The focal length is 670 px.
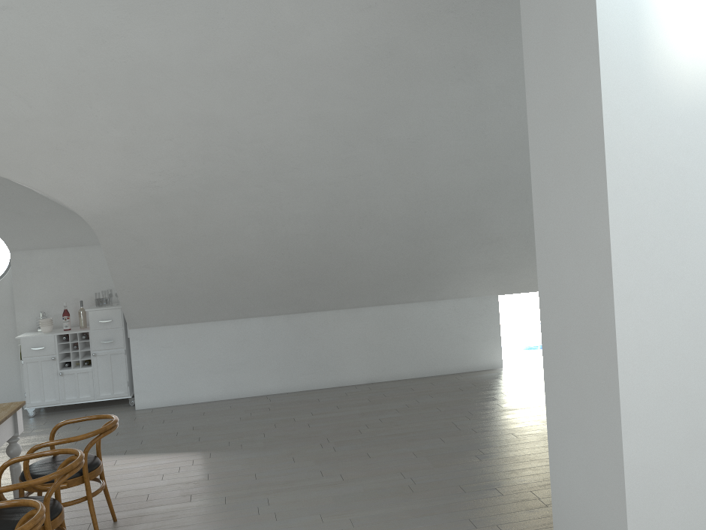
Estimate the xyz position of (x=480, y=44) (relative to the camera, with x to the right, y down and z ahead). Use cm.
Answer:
(95, -164, 492)

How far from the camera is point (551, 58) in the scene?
3.23 m

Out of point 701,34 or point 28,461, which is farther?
point 28,461

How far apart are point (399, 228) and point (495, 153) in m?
1.25

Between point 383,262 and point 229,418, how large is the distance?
2273 millimetres

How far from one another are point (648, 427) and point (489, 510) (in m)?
1.59

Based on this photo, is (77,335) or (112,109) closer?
(112,109)

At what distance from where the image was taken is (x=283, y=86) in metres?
4.93

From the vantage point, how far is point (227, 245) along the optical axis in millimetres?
6426

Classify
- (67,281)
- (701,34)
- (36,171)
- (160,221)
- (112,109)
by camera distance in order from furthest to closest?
(67,281) → (160,221) → (36,171) → (112,109) → (701,34)

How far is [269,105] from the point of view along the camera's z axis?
505 cm

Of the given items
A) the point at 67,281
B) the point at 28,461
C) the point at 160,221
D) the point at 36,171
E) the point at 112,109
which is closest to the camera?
the point at 28,461

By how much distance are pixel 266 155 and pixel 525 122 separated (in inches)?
87.9

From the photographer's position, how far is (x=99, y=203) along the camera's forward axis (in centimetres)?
562

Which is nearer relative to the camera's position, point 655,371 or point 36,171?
point 655,371

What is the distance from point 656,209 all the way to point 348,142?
306cm

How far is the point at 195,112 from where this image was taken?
16.4 feet

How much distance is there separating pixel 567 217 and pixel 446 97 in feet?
7.85

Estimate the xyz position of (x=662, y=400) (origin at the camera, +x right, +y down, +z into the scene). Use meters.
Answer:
(1.36, 0.59, 2.95)

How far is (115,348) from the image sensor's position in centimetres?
758

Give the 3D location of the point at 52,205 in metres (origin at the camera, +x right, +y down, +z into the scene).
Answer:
(-3.35, -0.67, 7.38)

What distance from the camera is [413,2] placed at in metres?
4.52

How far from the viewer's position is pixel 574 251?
3179mm
